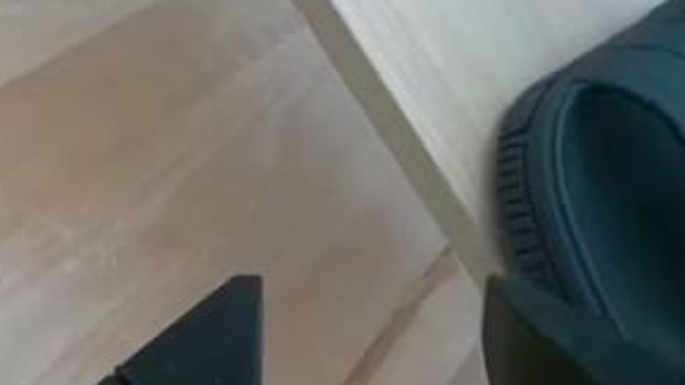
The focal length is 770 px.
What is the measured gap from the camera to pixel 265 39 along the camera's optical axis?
1.244 feet

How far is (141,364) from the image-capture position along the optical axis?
0.251 ft

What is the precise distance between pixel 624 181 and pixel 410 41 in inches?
2.76

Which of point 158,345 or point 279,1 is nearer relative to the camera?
point 158,345

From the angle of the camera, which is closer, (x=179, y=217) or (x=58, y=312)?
(x=58, y=312)

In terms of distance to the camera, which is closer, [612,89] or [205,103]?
[612,89]

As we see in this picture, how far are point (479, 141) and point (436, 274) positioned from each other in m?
0.19

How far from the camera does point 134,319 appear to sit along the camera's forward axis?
0.29m

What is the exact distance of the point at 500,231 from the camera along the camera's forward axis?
0.711 ft

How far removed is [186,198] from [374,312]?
10.9cm

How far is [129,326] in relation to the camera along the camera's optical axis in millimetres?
290

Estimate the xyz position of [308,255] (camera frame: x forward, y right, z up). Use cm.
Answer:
(35.6, -1.6, -2.9)

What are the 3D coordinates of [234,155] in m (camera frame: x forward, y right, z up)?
(0.346, -0.049, 0.017)

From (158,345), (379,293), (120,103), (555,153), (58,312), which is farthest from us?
(379,293)

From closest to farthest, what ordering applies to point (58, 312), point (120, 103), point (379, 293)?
point (58, 312) → point (120, 103) → point (379, 293)

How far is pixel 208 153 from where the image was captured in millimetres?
337

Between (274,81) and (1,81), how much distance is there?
13.1 cm

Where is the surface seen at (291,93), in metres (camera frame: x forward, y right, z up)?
(0.380, -0.026, 0.049)

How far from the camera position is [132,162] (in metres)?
0.31

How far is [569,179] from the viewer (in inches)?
7.97

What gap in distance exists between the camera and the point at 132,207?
0.31 metres

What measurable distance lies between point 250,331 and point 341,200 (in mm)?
290

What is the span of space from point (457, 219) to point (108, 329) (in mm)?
145
